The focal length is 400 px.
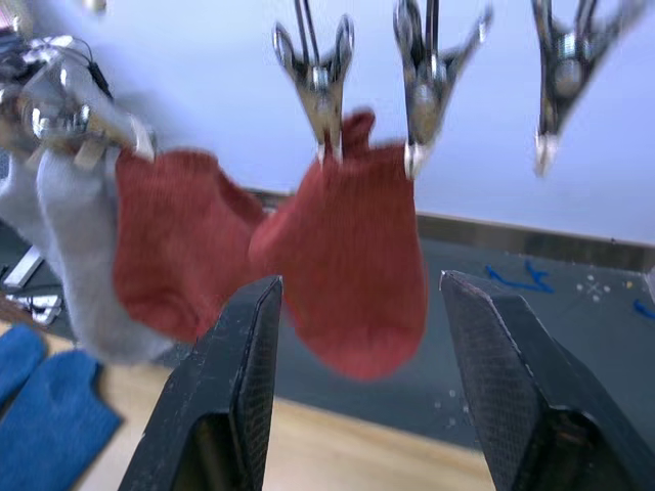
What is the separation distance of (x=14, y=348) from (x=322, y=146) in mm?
347

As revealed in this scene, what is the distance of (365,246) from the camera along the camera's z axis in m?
0.226

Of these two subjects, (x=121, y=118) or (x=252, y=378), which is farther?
(x=121, y=118)

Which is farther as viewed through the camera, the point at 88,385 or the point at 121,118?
the point at 88,385

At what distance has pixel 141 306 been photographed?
0.276 m

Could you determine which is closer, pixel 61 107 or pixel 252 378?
pixel 252 378

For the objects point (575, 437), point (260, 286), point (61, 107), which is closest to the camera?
point (575, 437)

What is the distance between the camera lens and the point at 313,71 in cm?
15.8

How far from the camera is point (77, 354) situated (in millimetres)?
333

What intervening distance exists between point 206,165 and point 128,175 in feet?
0.137

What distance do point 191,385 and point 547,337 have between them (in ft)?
0.192

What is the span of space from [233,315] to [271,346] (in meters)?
0.014

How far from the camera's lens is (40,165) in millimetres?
209

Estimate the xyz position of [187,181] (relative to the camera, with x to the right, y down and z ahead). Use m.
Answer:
(-0.080, -0.035, 0.226)

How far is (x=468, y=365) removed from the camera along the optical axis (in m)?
0.087

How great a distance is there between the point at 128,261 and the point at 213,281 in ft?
0.175

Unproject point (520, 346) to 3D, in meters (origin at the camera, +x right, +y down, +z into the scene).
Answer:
(0.032, 0.017, 0.066)

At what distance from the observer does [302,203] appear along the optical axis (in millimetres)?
216

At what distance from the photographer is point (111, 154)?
21.7cm

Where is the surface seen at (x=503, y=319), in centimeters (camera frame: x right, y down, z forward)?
(3.1, 1.4, 7.1)

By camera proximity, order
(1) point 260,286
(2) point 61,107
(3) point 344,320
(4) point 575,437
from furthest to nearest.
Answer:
(3) point 344,320, (2) point 61,107, (1) point 260,286, (4) point 575,437

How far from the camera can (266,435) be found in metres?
0.076

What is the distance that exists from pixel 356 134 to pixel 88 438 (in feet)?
0.959
